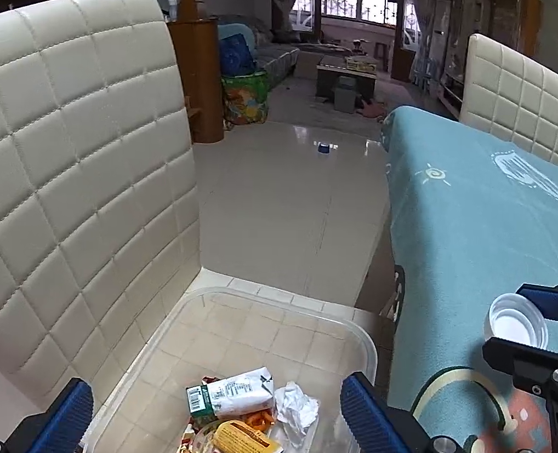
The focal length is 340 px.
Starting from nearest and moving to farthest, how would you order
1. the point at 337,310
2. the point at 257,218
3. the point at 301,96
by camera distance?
the point at 337,310 → the point at 257,218 → the point at 301,96

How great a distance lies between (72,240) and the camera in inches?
11.84

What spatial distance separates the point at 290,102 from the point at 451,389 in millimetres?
3271

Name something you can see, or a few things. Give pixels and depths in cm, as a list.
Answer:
- yellow wrapper [246,442]: 31.8 cm
- small carton [232,394]: 35.3 cm
- cream quilted chair [25,177]: 23.5 cm

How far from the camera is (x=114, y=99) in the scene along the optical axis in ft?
1.068

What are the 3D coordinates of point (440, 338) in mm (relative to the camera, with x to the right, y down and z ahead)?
(102, 62, 182)

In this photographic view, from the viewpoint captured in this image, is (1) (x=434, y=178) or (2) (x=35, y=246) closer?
(2) (x=35, y=246)

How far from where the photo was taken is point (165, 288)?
0.511 metres

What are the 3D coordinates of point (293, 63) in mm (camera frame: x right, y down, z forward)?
(275, -2196, 4159)

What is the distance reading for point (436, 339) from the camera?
18.2 centimetres

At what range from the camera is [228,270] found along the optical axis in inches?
50.32

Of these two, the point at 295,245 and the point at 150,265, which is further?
the point at 295,245

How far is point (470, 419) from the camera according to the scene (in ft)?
0.430

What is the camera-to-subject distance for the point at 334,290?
4.080 ft

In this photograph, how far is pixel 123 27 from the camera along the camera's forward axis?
31.3 cm

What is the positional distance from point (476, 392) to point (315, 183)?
5.806 ft

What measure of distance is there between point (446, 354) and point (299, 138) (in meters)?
2.335

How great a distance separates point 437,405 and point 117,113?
39.3 centimetres
